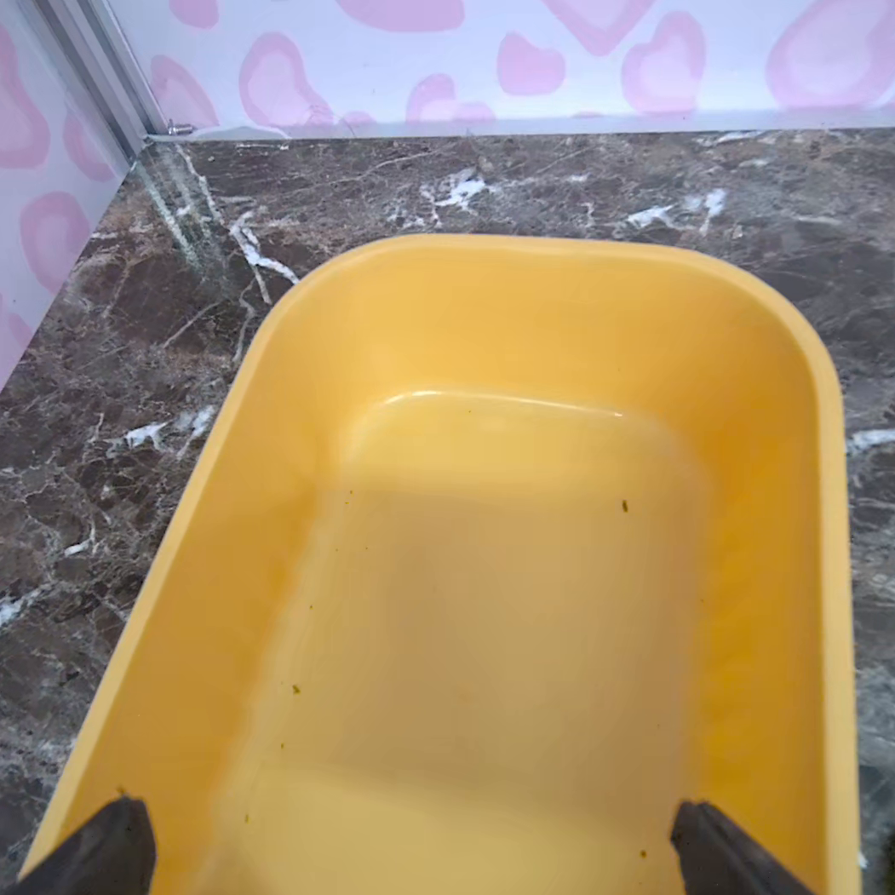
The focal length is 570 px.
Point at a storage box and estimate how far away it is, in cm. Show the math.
Position in the image: (826, 530)
Edge pixels: (126, 628), (851, 628)
Apparent span = 851 - 126 = 725 px
True span ≈ 16.7 cm
Distance from the camera = focal length × true span / apparent span = 570 × 16.7 / 725 = 13.1 cm
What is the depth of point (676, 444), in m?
0.213
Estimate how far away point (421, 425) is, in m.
0.235
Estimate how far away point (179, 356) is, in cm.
27.5
